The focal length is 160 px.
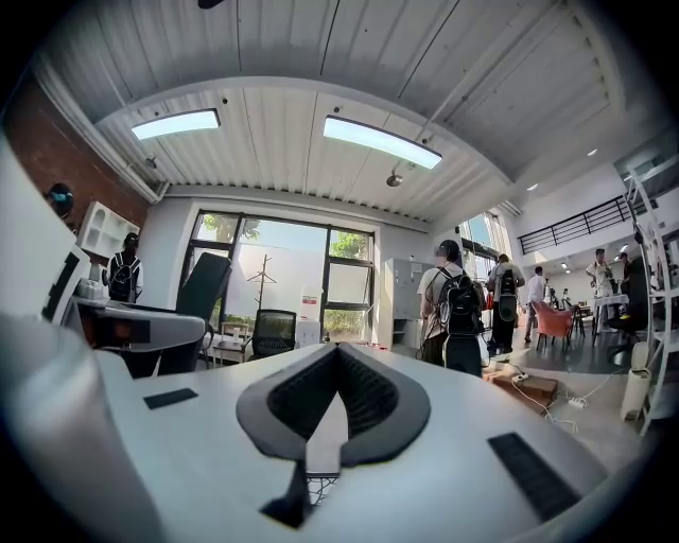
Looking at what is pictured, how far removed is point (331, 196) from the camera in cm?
262.2

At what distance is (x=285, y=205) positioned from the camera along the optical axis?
2.55 metres

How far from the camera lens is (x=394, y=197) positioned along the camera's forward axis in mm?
2512

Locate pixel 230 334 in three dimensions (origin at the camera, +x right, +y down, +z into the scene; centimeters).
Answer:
(-172.2, 103.4, 211.7)

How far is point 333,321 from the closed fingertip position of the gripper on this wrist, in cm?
273.9

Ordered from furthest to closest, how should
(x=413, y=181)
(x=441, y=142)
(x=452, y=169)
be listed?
1. (x=413, y=181)
2. (x=452, y=169)
3. (x=441, y=142)

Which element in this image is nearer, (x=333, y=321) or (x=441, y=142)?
(x=441, y=142)

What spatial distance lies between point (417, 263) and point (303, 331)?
6.564 ft

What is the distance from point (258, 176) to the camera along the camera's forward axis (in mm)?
2104

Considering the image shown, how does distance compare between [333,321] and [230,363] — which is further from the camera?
[333,321]

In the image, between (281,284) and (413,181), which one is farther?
(281,284)

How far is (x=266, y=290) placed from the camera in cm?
248.5

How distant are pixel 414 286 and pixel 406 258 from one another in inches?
30.80

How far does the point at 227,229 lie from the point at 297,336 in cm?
227.7

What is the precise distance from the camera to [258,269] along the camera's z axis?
2.53m

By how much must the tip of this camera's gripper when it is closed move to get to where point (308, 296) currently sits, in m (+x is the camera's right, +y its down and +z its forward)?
(-0.436, 0.325, 2.026)

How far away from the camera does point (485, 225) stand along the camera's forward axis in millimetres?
4338

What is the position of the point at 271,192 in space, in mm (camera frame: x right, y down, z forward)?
(-1177, -1289, 2434)

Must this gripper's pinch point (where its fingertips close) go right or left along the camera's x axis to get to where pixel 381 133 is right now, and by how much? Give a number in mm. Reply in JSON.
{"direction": "right", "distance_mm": 350}

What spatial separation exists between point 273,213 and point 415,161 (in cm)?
233.8

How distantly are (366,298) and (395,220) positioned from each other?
5.250ft

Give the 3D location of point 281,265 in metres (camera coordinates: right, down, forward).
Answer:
(-1.008, -0.051, 2.636)

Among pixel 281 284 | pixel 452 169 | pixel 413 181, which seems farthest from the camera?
pixel 281 284

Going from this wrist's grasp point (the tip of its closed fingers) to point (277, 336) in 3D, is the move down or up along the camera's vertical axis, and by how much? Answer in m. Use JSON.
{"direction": "down", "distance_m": 0.725}

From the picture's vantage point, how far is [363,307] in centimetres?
283.3

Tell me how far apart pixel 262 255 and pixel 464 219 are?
3586 mm

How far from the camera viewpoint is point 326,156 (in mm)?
1775
